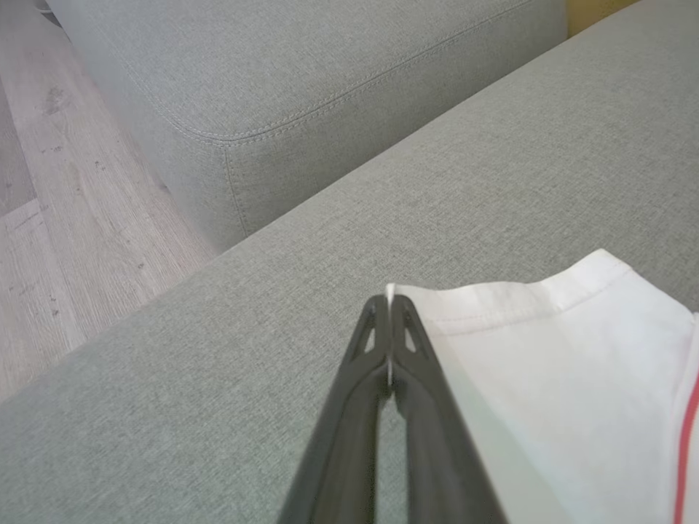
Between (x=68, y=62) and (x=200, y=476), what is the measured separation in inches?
56.60

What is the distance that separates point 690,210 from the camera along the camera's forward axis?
0.17 meters

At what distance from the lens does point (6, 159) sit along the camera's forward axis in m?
0.92

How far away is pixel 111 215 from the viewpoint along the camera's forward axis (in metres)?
0.77

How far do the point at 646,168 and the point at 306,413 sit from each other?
234 millimetres

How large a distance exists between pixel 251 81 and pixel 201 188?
0.367 feet

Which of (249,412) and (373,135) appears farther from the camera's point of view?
(373,135)

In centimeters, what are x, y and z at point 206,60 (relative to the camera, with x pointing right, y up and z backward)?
(-13.8, 19.7, -36.5)

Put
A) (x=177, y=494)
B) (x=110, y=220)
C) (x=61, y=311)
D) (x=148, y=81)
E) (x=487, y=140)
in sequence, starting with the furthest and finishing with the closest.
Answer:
(x=110, y=220), (x=61, y=311), (x=148, y=81), (x=487, y=140), (x=177, y=494)

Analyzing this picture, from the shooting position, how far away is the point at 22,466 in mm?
167

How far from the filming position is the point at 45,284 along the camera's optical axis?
2.276 feet

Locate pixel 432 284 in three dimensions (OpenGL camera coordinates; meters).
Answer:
(0.042, -0.011, -0.175)

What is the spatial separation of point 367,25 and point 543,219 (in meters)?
0.30

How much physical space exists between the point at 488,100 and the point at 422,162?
9.4 centimetres

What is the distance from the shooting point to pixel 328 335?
0.17 m

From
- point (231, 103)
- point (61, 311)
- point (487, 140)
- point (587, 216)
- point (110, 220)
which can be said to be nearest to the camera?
point (587, 216)

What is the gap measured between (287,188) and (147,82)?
0.19 metres

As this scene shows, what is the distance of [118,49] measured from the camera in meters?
0.43

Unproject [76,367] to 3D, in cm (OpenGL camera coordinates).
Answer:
(-14.8, -5.8, -20.2)

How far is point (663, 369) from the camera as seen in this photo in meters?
0.13

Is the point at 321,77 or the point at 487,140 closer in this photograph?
the point at 487,140

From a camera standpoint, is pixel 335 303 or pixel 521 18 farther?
pixel 521 18

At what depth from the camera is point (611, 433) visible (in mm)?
120
